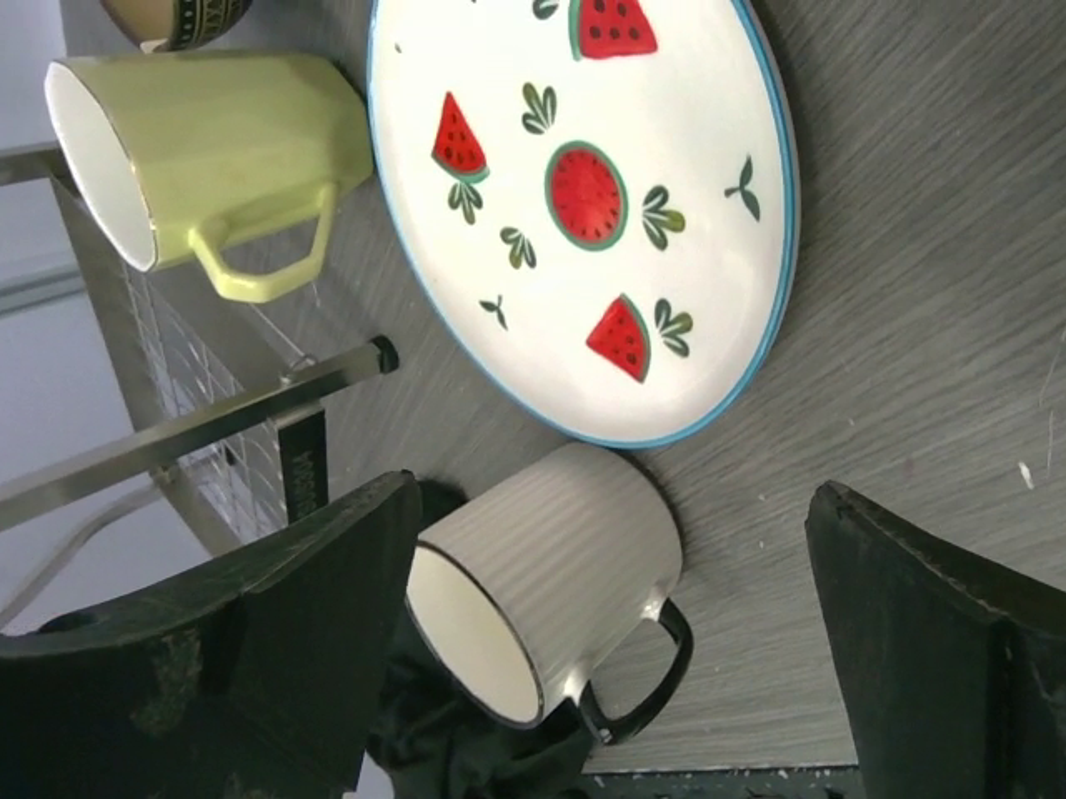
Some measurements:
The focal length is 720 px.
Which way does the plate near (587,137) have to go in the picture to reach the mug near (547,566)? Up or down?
down
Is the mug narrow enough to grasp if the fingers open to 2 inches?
no
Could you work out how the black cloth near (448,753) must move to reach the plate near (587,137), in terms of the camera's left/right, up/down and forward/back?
right by 3.6 inches, up by 11.8 inches, back by 6.9 inches
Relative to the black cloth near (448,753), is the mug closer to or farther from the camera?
closer
